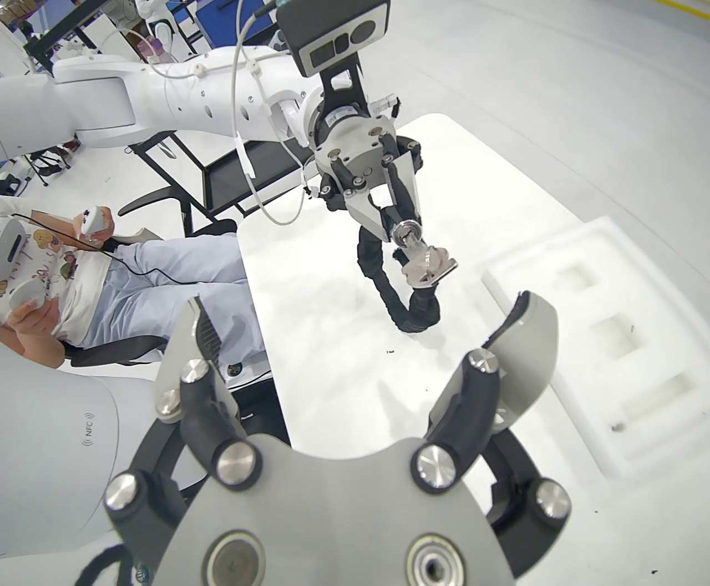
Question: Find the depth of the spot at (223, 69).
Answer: Approximately 29 cm.

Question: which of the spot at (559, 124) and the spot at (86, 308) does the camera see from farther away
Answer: The spot at (559, 124).

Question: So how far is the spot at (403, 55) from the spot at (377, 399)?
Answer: Approximately 253 cm.

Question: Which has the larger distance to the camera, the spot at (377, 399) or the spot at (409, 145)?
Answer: The spot at (377, 399).

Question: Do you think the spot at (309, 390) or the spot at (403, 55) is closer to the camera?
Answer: The spot at (309, 390).

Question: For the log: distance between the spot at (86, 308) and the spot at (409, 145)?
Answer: Approximately 85 cm.

